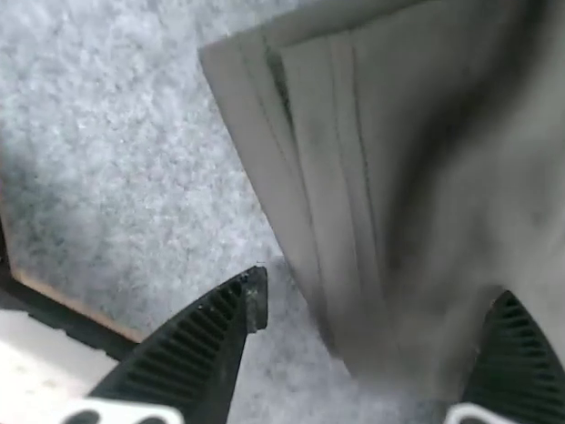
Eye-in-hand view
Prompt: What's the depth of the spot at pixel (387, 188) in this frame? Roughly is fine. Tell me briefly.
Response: About 13 cm.

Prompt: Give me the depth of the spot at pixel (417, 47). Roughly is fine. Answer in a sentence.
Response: The camera is 11 cm from the spot at pixel (417, 47).

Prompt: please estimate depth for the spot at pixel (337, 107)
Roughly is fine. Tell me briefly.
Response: Depth: 12 cm.

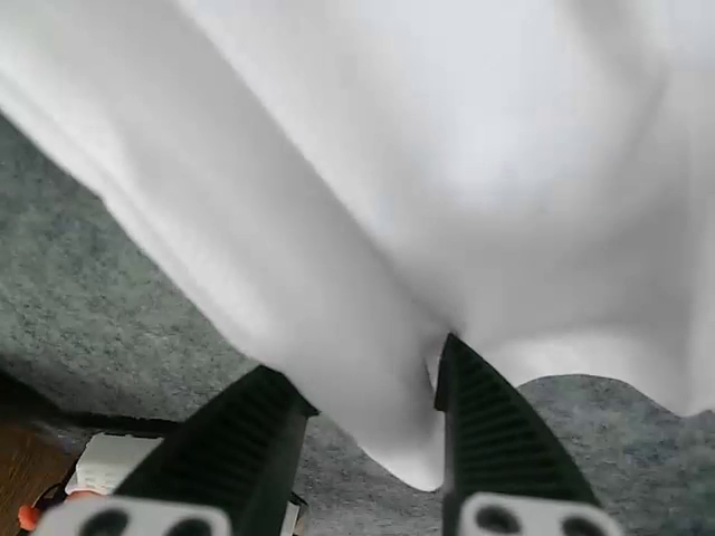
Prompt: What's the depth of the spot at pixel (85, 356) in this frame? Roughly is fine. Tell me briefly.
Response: About 19 cm.

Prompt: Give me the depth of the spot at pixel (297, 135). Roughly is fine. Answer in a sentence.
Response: The camera is 11 cm from the spot at pixel (297, 135).

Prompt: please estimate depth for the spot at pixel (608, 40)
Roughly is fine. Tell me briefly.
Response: Depth: 9 cm.

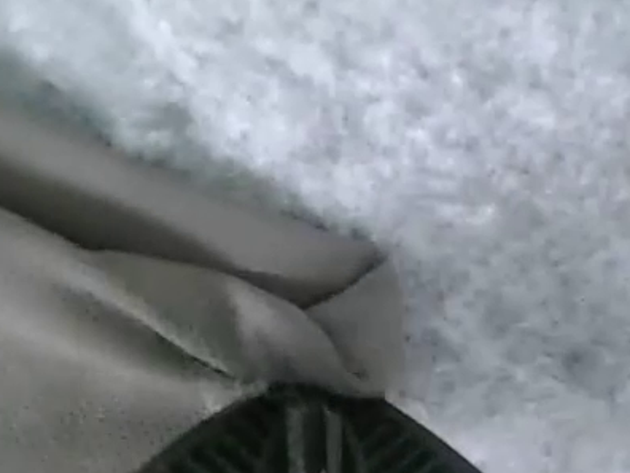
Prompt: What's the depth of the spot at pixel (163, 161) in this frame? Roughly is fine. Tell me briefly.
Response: About 11 cm.

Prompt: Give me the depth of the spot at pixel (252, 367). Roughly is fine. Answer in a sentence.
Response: The camera is 12 cm from the spot at pixel (252, 367).

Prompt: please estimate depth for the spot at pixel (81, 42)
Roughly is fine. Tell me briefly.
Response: Depth: 10 cm.

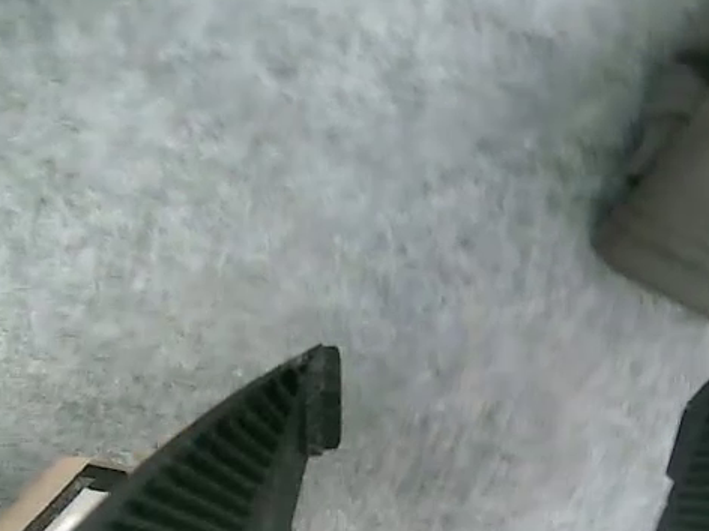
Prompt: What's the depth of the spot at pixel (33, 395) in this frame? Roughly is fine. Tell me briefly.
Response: About 23 cm.

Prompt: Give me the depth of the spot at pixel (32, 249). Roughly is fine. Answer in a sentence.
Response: The camera is 22 cm from the spot at pixel (32, 249).

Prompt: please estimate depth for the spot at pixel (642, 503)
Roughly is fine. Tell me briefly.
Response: Depth: 25 cm.

